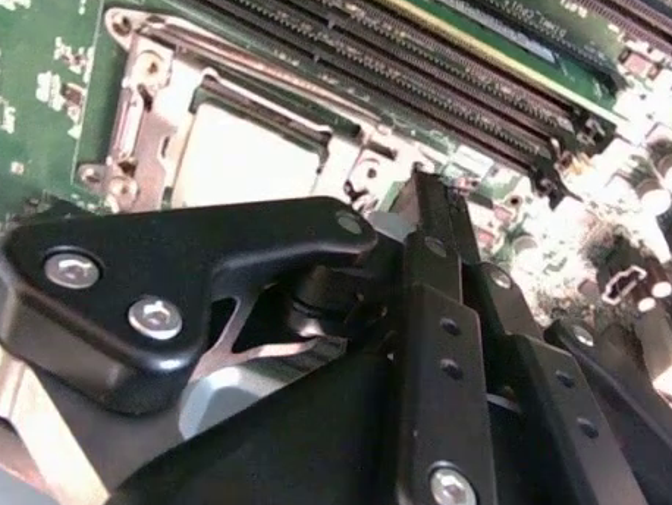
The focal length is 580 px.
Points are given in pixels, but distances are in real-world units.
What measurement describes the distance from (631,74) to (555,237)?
5.6 cm

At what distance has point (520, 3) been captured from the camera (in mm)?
143

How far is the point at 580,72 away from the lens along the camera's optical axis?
13.6 cm

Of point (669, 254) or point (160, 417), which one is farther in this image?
point (669, 254)

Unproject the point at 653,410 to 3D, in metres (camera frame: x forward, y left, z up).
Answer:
(0.098, -0.056, -0.028)

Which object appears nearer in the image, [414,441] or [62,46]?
[414,441]

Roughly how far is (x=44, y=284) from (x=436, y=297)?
5.7 centimetres

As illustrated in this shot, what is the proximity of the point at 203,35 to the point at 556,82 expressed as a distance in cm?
9.7

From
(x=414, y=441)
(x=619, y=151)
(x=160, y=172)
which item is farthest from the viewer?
(x=160, y=172)

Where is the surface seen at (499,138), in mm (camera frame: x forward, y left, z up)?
(164, -47, 33)

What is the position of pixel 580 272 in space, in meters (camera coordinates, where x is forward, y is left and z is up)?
(0.190, -0.082, -0.007)

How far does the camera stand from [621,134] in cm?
14.3

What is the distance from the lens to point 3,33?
0.581 feet

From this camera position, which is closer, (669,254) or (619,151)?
(619,151)

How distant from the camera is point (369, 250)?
114 mm

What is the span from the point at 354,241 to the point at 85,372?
0.179 ft

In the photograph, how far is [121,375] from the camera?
69mm

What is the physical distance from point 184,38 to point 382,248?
0.291 ft

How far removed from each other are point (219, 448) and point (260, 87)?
125 mm

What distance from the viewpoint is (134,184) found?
7.64 inches

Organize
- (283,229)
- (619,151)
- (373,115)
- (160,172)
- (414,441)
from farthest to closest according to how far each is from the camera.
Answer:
1. (160,172)
2. (373,115)
3. (619,151)
4. (283,229)
5. (414,441)

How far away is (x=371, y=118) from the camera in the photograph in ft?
0.550

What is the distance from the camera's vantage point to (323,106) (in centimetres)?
17.0
